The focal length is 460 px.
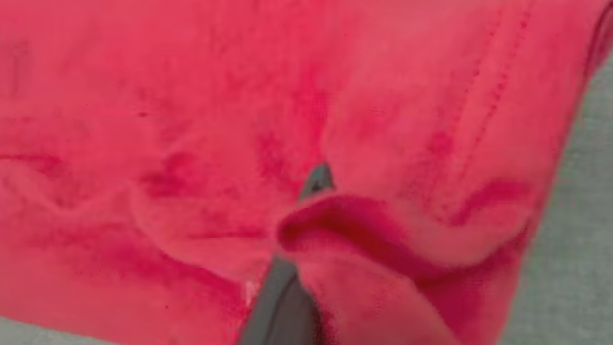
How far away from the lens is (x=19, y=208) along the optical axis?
196 mm

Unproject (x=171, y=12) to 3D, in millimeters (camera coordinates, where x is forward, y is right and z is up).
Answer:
(167, -49, 58)

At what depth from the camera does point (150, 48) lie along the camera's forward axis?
17.1 centimetres

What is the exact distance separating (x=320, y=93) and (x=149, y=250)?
3.45 inches

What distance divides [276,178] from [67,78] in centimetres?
9.8

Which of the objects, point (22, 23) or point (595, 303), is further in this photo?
point (22, 23)

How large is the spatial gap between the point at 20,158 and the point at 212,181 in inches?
3.62

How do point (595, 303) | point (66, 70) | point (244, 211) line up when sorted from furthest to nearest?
point (66, 70), point (244, 211), point (595, 303)

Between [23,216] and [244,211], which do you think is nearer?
[244,211]

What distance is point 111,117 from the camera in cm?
18.0

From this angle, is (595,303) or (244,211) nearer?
(595,303)

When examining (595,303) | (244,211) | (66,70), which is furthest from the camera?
(66,70)

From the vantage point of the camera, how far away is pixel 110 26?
0.176m

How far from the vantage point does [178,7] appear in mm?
166

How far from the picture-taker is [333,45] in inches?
5.70

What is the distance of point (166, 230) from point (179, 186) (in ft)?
0.054

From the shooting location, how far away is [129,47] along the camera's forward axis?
0.174 m

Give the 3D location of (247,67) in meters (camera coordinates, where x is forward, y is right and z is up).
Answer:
(0.158, -0.020, 0.036)

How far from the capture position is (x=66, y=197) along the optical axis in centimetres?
18.8

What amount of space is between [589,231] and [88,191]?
0.581 feet

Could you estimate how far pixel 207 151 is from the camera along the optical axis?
165 mm

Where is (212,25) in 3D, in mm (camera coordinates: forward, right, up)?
(162, -33, 52)

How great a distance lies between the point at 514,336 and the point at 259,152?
100 millimetres
